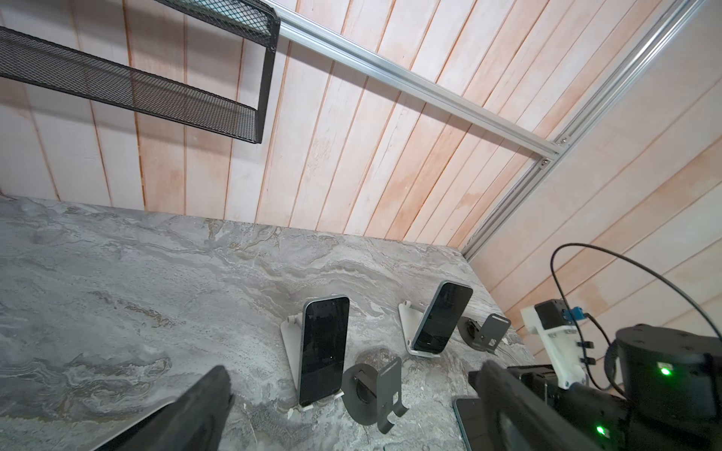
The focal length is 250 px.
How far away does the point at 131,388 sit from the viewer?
310 mm

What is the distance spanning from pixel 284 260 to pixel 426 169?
0.40 metres

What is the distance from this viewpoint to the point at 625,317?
55.5cm

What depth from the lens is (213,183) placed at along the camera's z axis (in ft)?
1.66

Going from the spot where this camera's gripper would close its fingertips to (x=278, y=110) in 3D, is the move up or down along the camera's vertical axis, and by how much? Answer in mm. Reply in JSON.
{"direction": "up", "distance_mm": 258}

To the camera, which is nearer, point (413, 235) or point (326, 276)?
point (326, 276)

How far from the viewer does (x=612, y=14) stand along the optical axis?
51.2 centimetres

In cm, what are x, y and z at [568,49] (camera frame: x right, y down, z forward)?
(45.5, -36.4, 53.5)

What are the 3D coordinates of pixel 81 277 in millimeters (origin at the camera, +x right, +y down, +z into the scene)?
(-406, 61, 374)

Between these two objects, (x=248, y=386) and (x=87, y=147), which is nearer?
(x=248, y=386)

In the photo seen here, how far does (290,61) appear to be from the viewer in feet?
1.38

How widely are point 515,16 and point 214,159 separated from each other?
61.8 cm

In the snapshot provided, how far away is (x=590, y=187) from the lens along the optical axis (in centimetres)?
62.6

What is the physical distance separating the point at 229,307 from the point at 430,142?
527 millimetres

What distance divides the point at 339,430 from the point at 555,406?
0.28 meters

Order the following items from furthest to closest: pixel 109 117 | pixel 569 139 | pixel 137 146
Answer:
pixel 569 139
pixel 137 146
pixel 109 117

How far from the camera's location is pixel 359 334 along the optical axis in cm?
49.0

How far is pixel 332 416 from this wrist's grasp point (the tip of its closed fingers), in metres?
0.35

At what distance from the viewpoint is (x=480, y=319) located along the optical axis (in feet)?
2.17

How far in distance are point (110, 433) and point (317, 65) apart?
542mm

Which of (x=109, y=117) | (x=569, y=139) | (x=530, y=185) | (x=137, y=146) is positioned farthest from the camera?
(x=530, y=185)

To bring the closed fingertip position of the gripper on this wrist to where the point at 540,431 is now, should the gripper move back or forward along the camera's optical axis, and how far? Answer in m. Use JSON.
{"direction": "back", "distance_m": 0.030}

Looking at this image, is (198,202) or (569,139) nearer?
(198,202)

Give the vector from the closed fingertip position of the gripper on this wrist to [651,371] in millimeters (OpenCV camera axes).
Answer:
(253, 59, 119)

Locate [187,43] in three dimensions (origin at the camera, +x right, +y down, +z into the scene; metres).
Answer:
(-0.242, -0.258, 0.368)

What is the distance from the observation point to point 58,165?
412mm

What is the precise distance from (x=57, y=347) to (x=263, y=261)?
28.8 centimetres
